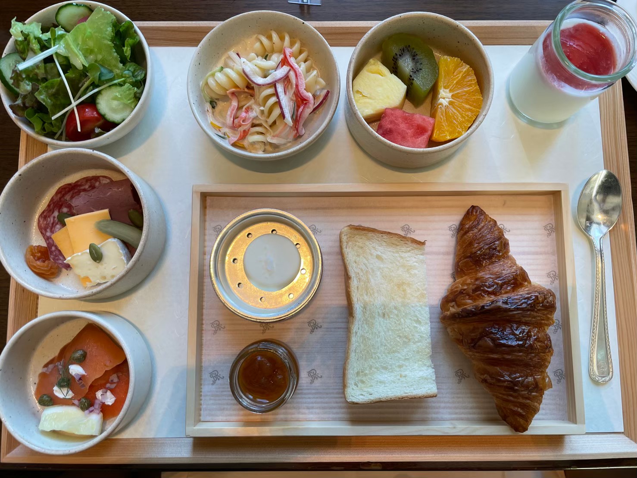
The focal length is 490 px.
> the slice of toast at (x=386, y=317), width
Approx. 53 millimetres.
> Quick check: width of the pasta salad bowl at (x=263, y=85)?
Approx. 99 millimetres.
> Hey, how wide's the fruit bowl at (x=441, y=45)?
Approx. 95 millimetres.
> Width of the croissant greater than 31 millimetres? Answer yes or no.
Yes.
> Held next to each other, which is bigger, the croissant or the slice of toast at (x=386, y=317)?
The croissant.
